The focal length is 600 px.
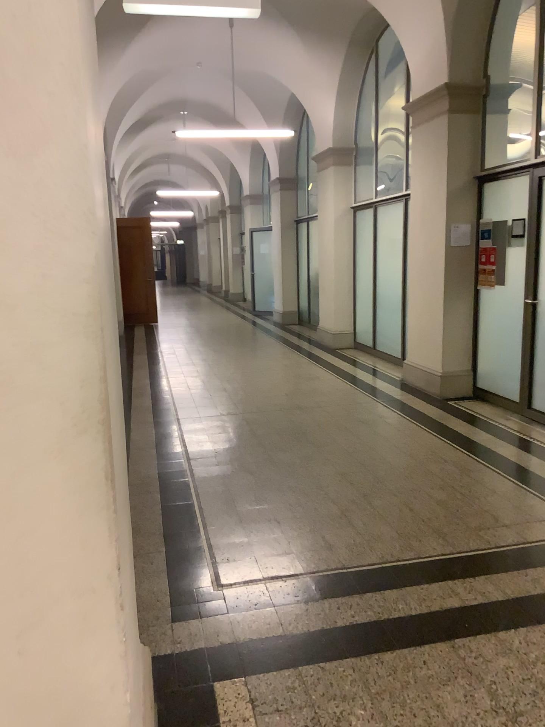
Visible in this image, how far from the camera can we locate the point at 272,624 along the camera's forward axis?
247cm

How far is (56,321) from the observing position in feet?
3.43

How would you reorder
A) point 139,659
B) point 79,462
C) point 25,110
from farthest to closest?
point 139,659, point 79,462, point 25,110

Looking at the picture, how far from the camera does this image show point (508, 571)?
9.31ft

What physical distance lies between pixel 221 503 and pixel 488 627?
1736 mm

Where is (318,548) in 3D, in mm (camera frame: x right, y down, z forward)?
(240, 989, 3105)

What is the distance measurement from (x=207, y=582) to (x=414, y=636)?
96cm

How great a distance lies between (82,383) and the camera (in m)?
1.07

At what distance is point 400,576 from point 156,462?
84.4 inches

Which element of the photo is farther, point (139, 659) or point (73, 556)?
point (139, 659)

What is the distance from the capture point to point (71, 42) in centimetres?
99

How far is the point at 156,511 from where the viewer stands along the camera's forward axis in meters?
3.59

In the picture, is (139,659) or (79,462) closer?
(79,462)

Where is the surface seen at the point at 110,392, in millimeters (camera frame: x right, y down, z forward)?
(-306, 69, 1153)

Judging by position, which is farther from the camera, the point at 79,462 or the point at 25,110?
the point at 79,462

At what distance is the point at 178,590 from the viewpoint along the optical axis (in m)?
2.72

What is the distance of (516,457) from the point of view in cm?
431

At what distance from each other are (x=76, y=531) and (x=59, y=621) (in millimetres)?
174

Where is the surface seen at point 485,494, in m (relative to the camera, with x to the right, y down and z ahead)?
(1.32, 0.85, 3.73)

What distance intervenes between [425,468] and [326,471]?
69 cm

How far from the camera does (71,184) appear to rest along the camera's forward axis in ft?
3.29

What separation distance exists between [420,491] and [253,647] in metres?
1.80

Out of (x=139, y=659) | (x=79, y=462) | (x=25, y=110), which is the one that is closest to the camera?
(x=25, y=110)
